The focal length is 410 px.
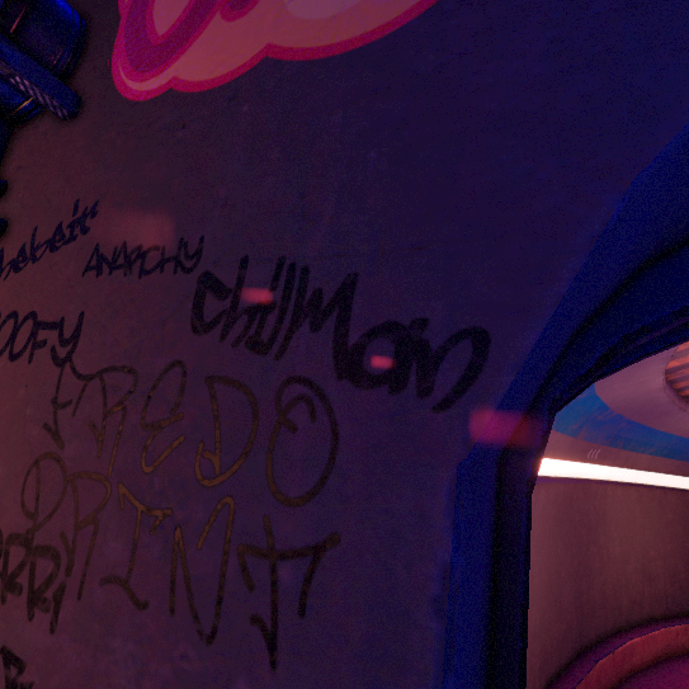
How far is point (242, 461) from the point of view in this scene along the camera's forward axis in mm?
2011

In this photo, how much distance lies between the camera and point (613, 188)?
164 cm

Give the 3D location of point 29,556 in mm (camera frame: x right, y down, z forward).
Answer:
(-1924, 1291, 2436)

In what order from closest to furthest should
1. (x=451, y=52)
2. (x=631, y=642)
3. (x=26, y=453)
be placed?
(x=451, y=52) < (x=26, y=453) < (x=631, y=642)

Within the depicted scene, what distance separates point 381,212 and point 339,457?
1.20m

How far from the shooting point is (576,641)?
1596cm

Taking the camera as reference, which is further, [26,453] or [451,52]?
[26,453]

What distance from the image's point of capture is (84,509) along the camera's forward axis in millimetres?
2351

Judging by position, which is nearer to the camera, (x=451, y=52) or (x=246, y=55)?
(x=451, y=52)

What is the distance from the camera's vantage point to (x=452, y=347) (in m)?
1.75

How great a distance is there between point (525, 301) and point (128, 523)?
7.53ft

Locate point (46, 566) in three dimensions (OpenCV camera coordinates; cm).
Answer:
(-176, 131, 236)

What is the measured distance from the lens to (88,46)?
12.3 ft

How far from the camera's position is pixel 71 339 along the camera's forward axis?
2.77 m

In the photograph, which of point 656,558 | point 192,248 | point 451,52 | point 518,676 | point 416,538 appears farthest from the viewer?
point 656,558

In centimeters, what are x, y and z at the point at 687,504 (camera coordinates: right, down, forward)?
(1920, 896, 2391)

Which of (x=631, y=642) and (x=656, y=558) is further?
(x=656, y=558)

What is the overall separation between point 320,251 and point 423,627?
1.69 metres

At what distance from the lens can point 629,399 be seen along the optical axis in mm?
13229

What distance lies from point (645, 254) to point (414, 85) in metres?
2.39

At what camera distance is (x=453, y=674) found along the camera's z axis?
1.51m

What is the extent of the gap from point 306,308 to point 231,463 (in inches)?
34.1

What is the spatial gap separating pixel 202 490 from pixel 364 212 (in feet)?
5.40
